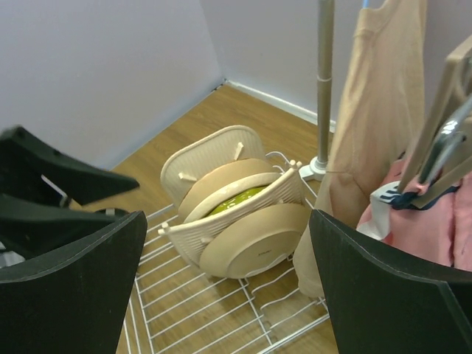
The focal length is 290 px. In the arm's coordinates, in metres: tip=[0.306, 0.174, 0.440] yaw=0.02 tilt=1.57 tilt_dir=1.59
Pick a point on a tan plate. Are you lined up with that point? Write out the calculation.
Tan plate: at (234, 171)
Spot straight below the gripper: below the image
Gap right in the image ~ -0.047 m
Gap up in the image ~ 0.236 m
Image right, in the arm's axes = (cos(yaw), sin(yaw)) = (cos(0.02), sin(0.02)) = (1.000, 0.020)
Image up, in the arm's axes = (-sin(yaw), cos(yaw)) = (-0.020, 1.000)
Move = gap right * image right + gap up * image up = -0.047 * (1.000, 0.020) + 0.236 * (-0.020, 1.000) = (-0.052, 0.235) m
Goal = tip + move = (0.306, 0.174) + (-0.052, 0.235) = (0.254, 0.409) m
Distance to move = sqrt((-0.052)**2 + 0.235**2) = 0.241 m
Lined up (within 0.02 m)? 0.241 >= 0.02, so no
